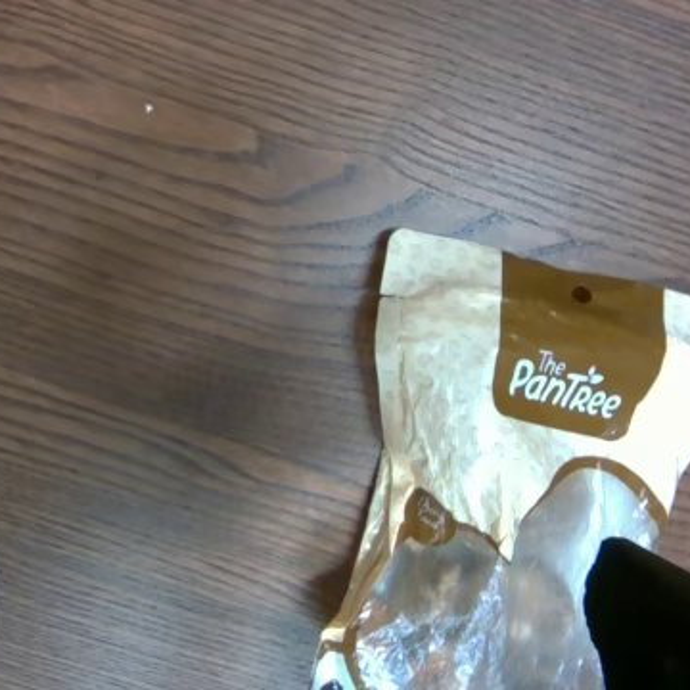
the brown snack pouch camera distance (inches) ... 9.0
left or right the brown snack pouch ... right
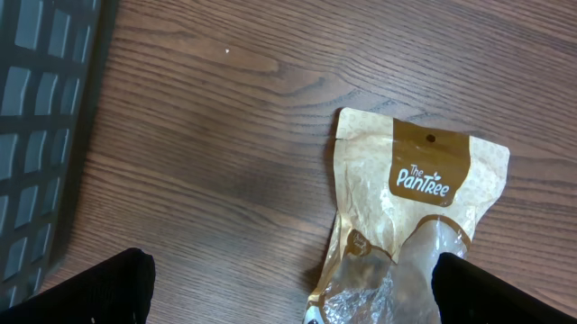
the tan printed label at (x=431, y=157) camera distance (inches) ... 9.0
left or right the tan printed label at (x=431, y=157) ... right
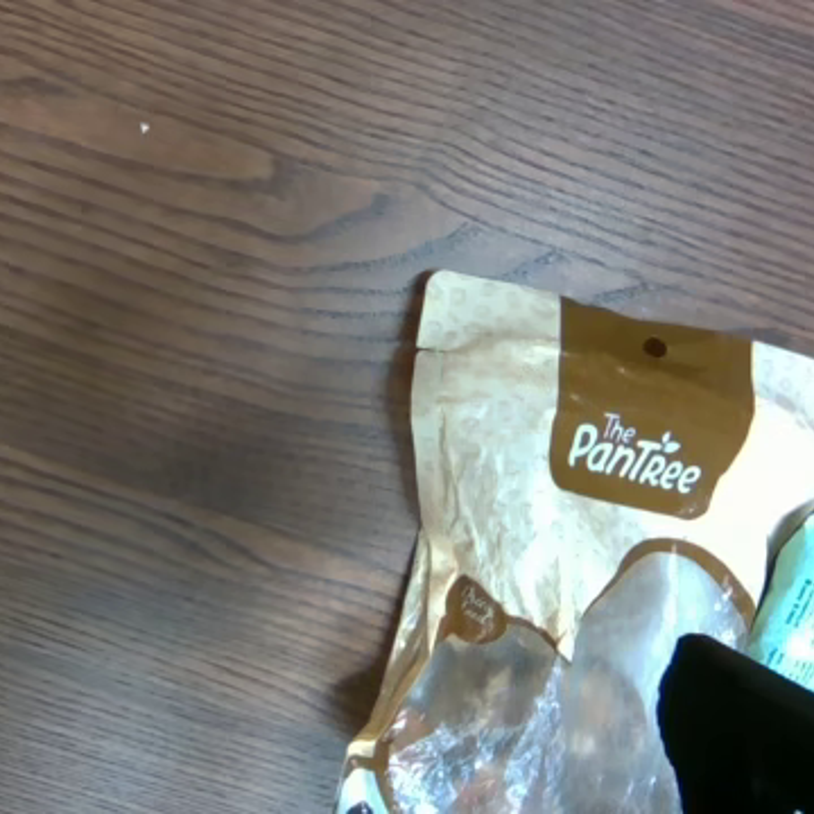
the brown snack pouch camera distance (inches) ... 8.9
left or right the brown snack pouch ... right
